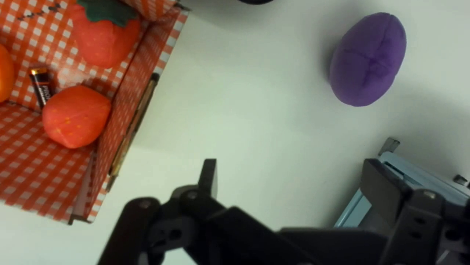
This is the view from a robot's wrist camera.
In the actual world, the leafy strawberry @ (104,48) is how far from the blue oven @ (356,211) (meters)? Just the number. -> 0.33
Would you mind estimating how wide the purple plush @ (369,60) is (meters)? Just the number. -> 0.06
I want to know how far the battery @ (41,88) is from the camera. In meters, please. Just the number. -> 0.24
